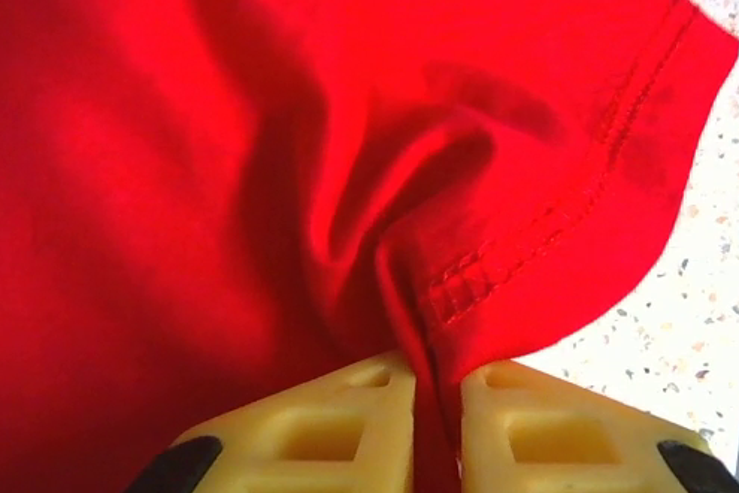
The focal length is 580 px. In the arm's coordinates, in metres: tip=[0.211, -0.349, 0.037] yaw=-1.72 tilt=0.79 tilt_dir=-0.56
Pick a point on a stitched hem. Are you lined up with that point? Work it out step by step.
Stitched hem: pixel (550, 235)
Going straight down, the gripper lands at: (437, 380)
Offset right in the picture ≈ 0.028 m
Offset up in the picture ≈ 0.025 m
Picture right, in the arm's axes = (cos(yaw), sin(yaw)) = (cos(-1.72), sin(-1.72)) = (-0.149, -0.989)
Picture up, in the arm's axes = (-sin(yaw), cos(yaw)) = (0.989, -0.149)
Move = offset right × picture right + offset up × picture up = 0.028 × (-0.149, -0.989) + 0.025 × (0.989, -0.149) = (0.021, -0.031) m
Goal = tip + move = (0.211, -0.349) + (0.021, -0.031) = (0.232, -0.380) m
Distance to move = √(0.021² + (-0.031)²) = 0.037 m
Lined up (within 0.02 m)? 0.037 ≥ 0.02, so no
